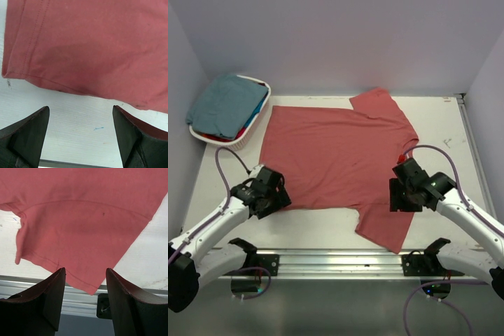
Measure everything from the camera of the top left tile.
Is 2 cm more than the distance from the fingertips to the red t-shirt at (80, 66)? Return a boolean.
False
